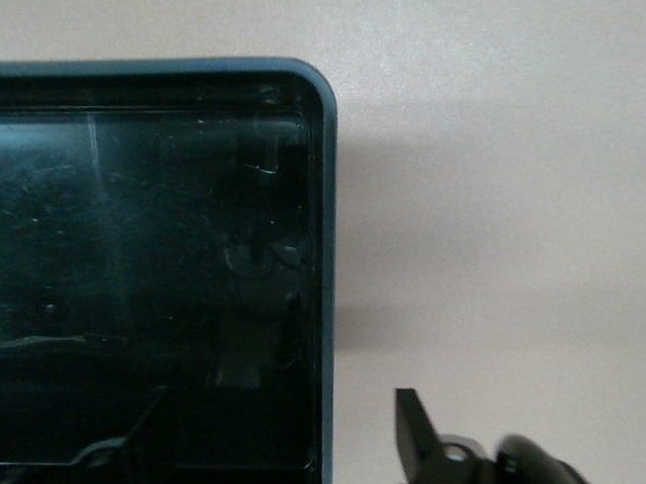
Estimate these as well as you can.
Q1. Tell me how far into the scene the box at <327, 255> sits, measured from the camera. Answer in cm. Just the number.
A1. 12.7

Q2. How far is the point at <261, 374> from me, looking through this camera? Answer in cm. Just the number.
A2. 25.4

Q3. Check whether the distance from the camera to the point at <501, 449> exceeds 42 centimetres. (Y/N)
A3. N

